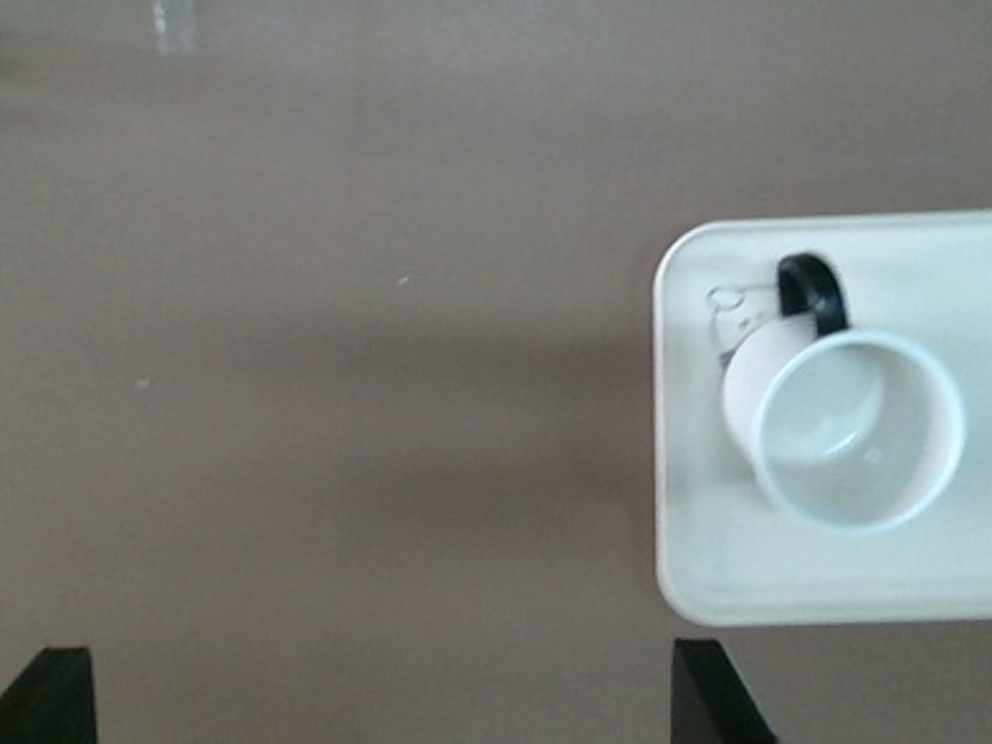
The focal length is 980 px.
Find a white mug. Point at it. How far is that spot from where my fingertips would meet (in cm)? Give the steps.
Where the fingertips would meet: pixel (389, 665), depth ~ 16.4 cm
White mug: pixel (843, 416), depth ~ 51.6 cm
Forward = object depth - fingertip depth = 51.6 - 16.4 = 35.2 cm
Right of the fingertips ~ 21.8 cm
Down from the fingertips ~ 0.2 cm
Total distance = sqrt(forward**2 + right**2 + down**2) = sqrt(35.2**2 + 21.8**2 + 0.2**2) = 41.4 cm
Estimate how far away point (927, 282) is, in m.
0.505
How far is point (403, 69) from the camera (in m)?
0.500
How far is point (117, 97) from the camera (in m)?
0.506
